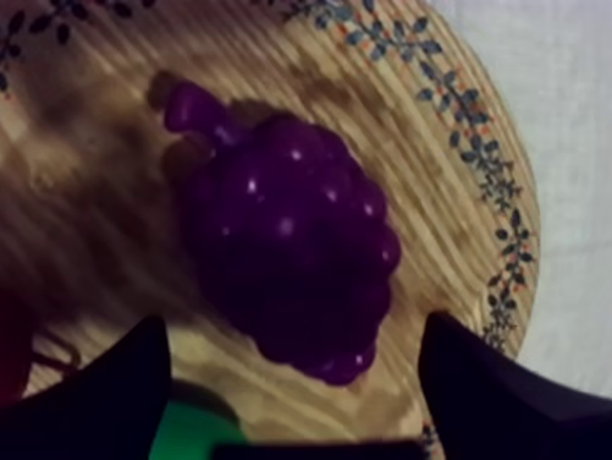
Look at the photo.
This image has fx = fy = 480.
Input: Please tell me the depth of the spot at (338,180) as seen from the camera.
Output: 0.145m.
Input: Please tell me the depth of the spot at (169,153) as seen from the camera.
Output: 0.176m.
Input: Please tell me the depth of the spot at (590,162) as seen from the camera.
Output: 0.233m.
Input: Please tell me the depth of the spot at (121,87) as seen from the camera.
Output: 0.163m.
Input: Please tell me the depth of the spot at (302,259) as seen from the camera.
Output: 0.147m.
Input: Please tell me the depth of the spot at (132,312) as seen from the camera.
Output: 0.189m.
